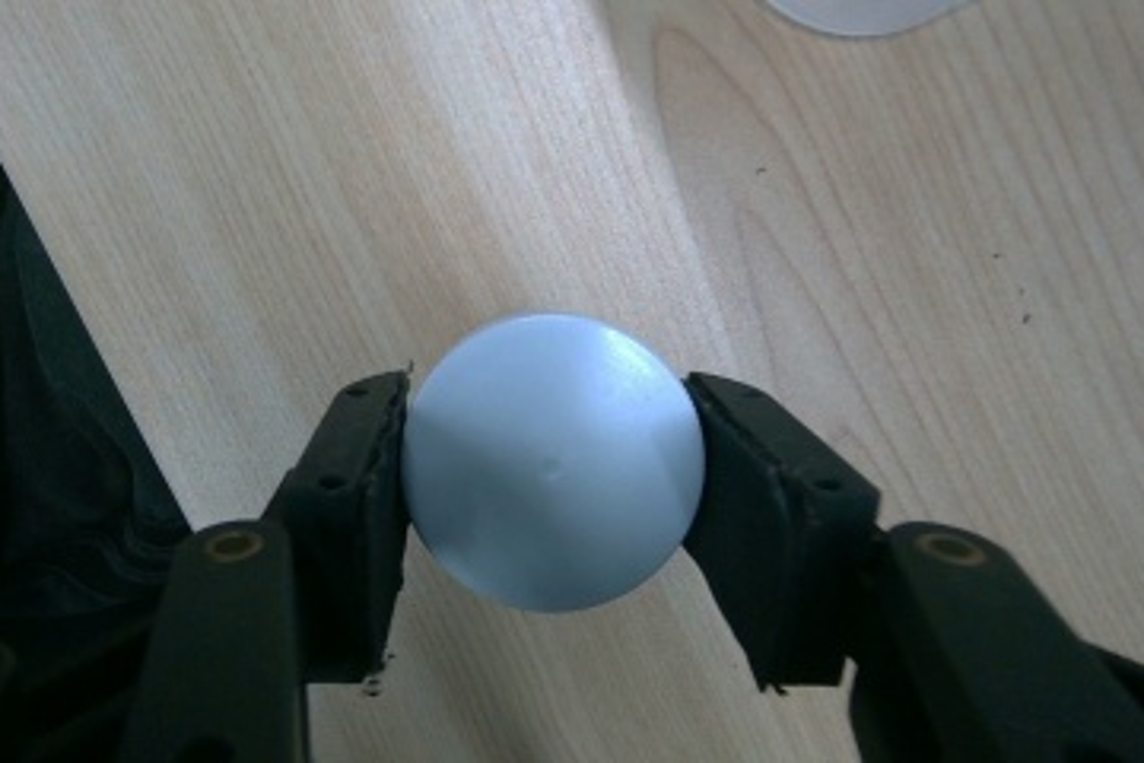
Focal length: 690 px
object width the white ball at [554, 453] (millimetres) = 38
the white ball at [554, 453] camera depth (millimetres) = 83
